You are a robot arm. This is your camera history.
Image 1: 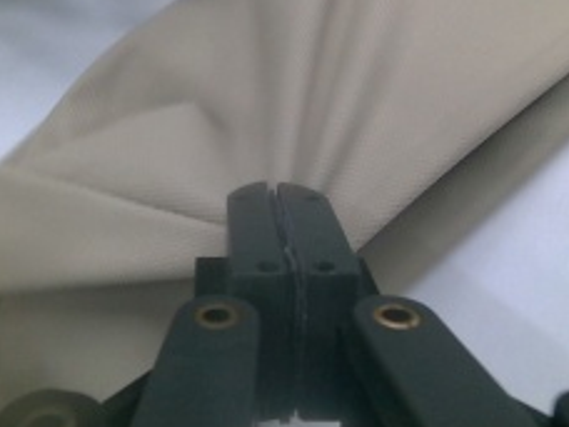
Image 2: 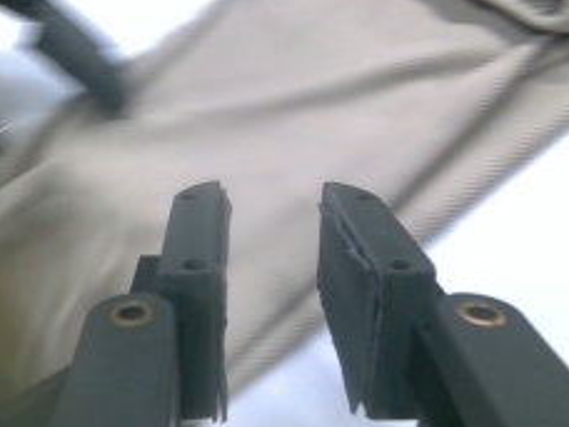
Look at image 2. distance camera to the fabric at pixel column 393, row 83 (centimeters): 17
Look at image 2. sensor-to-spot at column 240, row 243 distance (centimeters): 14
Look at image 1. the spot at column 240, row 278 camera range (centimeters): 8
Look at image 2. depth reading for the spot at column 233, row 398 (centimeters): 13
